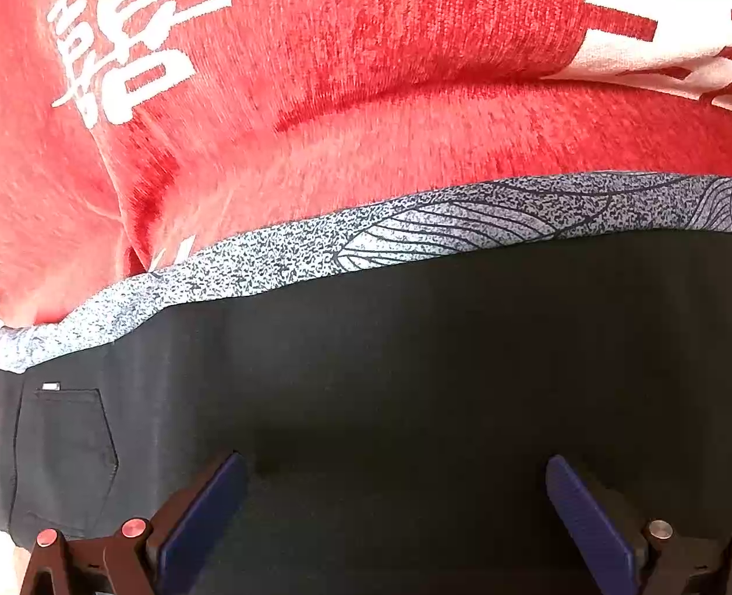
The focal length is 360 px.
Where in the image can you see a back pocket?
(64, 450)

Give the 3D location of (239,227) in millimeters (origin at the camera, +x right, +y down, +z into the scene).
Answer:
(-74, -43, 200)

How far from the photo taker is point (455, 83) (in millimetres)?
185

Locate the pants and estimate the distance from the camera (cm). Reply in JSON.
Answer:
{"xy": [449, 358], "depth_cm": 11.6}

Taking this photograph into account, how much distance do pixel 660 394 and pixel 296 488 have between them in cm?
13.3

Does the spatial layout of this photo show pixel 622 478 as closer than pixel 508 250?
Yes

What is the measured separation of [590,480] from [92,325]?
0.26m

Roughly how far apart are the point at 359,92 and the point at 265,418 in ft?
0.59

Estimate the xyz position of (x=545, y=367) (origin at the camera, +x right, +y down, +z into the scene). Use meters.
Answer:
(0.059, 0.022, 0.106)

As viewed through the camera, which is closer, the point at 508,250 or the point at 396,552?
the point at 396,552

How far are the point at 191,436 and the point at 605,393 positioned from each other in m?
0.16

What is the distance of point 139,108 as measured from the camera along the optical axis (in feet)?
0.52

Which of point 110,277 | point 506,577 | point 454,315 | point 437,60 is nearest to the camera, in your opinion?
point 506,577

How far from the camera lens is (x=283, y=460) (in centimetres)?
11.1

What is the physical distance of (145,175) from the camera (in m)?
0.21

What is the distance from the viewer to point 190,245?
213mm

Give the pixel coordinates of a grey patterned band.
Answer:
[449,223]

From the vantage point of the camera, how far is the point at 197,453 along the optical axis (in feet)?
0.42

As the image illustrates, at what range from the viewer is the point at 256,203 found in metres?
0.20

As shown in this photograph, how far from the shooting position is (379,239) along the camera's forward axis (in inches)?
5.79
